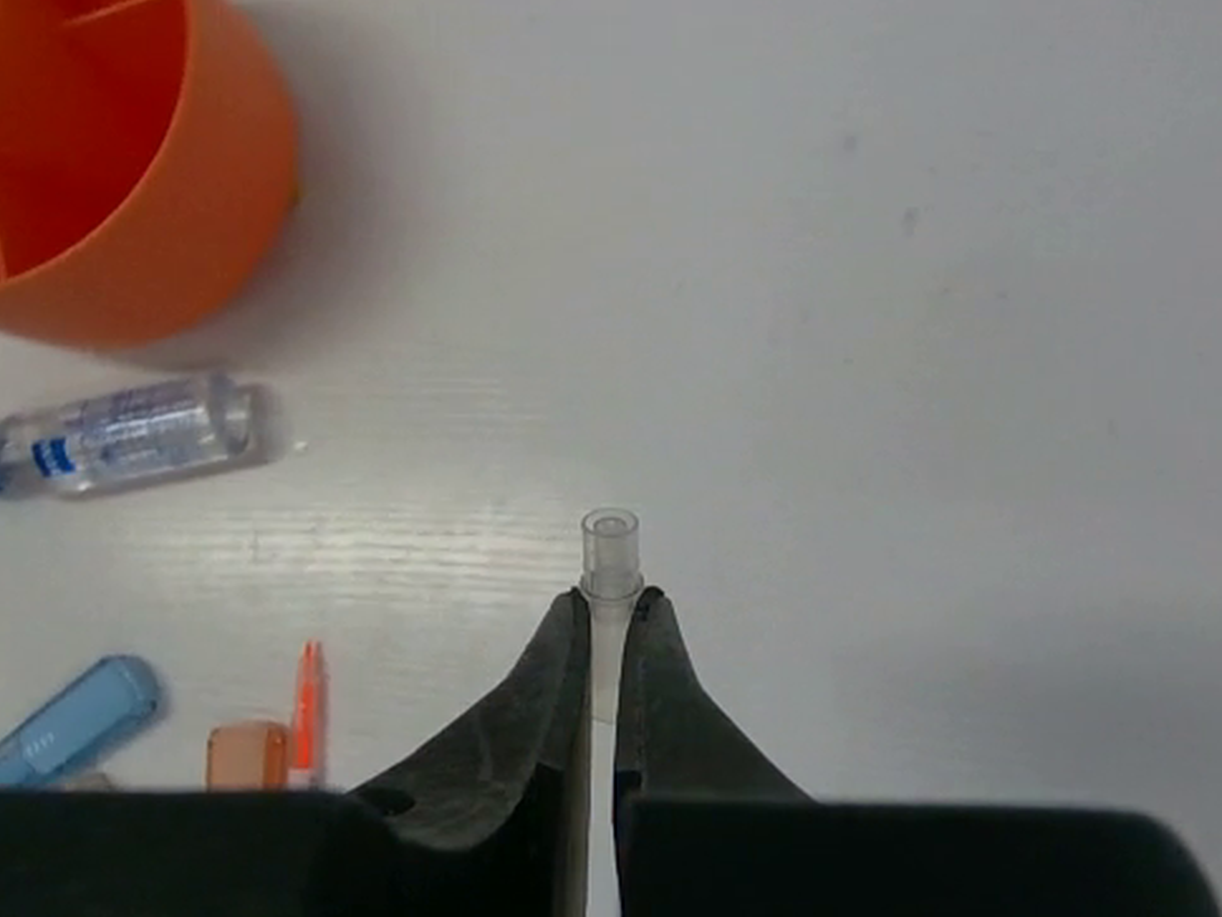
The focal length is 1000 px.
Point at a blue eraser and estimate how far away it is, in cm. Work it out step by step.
Location: (112, 701)
Edges: (40, 710), (84, 766)
Span in pixels = sqrt((84 - 40)^2 + (766 - 710)^2) = 71 px
Physical span ≈ 2.6 cm
Distance from the camera = focal length * physical span / span in pixels = 1000 * 2.6 / 71 = 36.6 cm
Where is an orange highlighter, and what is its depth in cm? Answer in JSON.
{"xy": [314, 675], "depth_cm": 36.1}
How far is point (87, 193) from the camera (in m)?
0.315
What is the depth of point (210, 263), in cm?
33.4
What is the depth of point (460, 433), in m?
0.367
